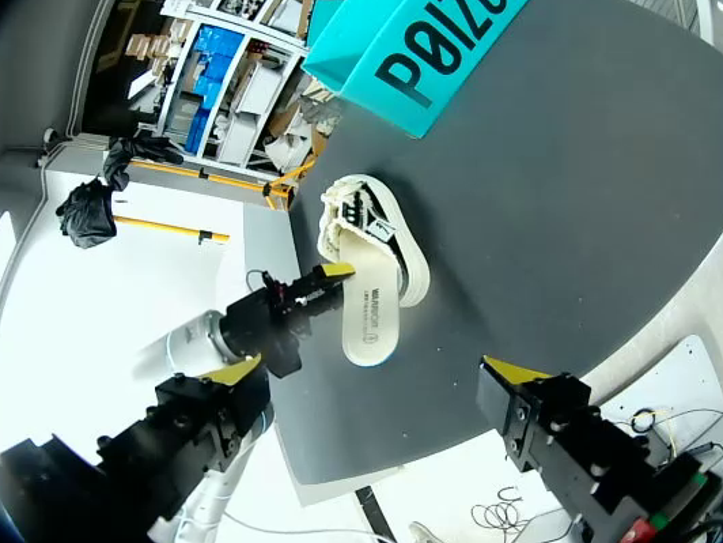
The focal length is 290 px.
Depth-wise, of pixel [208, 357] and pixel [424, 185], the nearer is pixel [208, 357].
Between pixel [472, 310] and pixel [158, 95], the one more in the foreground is pixel [472, 310].
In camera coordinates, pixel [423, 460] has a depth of 46.3 inches.
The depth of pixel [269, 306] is 13.3 inches.
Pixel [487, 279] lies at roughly 11.9 inches from the camera.
